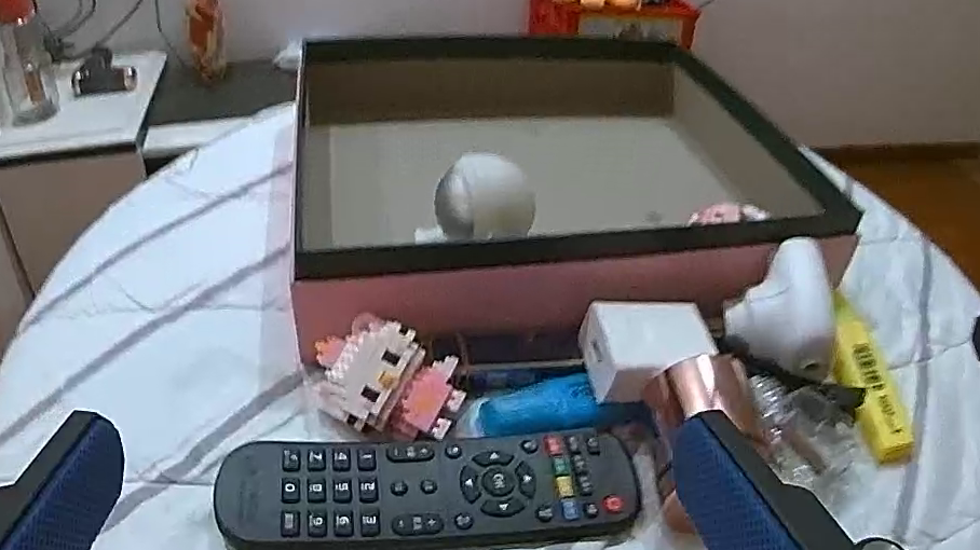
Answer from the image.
Q1. Which way, leftward or rightward in the camera's view, must the white sphere be slid to knock into the remote control?
A1. Leftward.

Q2. If a reach ended at the remote control instead of the white sphere, which way must the arm go to fix it, left or right?
A2. Right.

